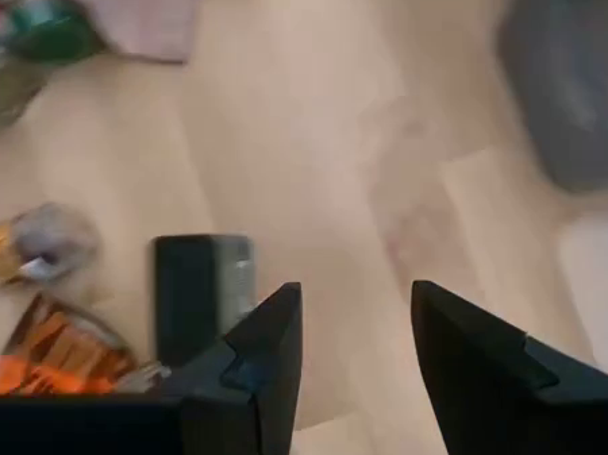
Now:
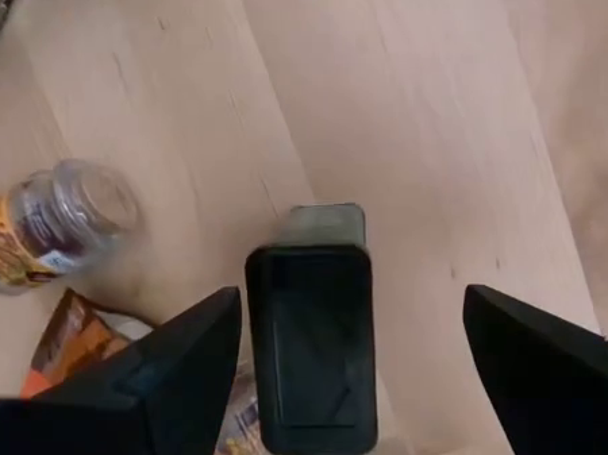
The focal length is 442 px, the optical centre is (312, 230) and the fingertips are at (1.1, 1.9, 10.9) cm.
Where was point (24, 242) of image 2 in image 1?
[16, 254]
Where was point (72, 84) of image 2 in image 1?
[60, 157]
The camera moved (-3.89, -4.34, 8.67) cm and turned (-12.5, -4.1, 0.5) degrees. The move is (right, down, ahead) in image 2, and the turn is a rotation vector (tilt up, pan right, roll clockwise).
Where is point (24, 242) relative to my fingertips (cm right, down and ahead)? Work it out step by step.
In image 1: (16, 254)
Lens distortion: small
With the camera's turn undone = (16, 254) rotated by (12.5, 4.1, -0.5) degrees = (57, 160)
Parallax in y = 160 − 242 = -82 px
Pixels from centre = 160 − 230 = -70 px
Depth = (focal length × move down − pixels from centre × move ahead) / parallax = (442 × (-4.34) − (-70) × 8.67) / (-82) = (-1918.28 − (-606.9)) / (-82) = -1311.38 / (-82) = 16.0 cm
Right of the camera = (x − centre x) × depth / focal length = (24 − 312) × 16.0 / 442 = -10.4 cm
Down from the camera = (y − centre y) × depth / focal length = (242 − 230) × 16.0 / 442 = 0.4 cm
Offset = (right, down, depth) − fingertips = (-10.4, 0.4, 16.0) − (1.1, 1.9, 10.9) = (-11.5, -1.5, 5.1) cm
Between the fingers? no
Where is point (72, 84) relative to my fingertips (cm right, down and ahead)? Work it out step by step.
In image 1: (60, 157)
Lens distortion: small
With the camera's turn undone = (60, 157) rotated by (12.5, 4.1, -0.5) degrees = (86, 60)
Parallax in y = 60 − 84 = -24 px
Pixels from centre = 60 − 230 = -170 px
Depth = (focal length × move down − pixels from centre × move ahead) / parallax = (442 × (-4.34) − (-170) × 8.67) / (-24) = (-1918.28 − (-1473.9)) / (-24) = -444.38 / (-24) = 18.5 cm
Right of the camera = (x − centre x) × depth / focal length = (72 − 312) × 18.5 / 442 = -10.0 cm
Down from the camera = (y − centre y) × depth / focal length = (84 − 230) × 18.5 / 442 = -6.1 cm
Offset = (right, down, depth) − fingertips = (-10.0, -6.1, 18.5) − (1.1, 1.9, 10.9) = (-11.1, -8.0, 7.6) cm
Between the fingers? no
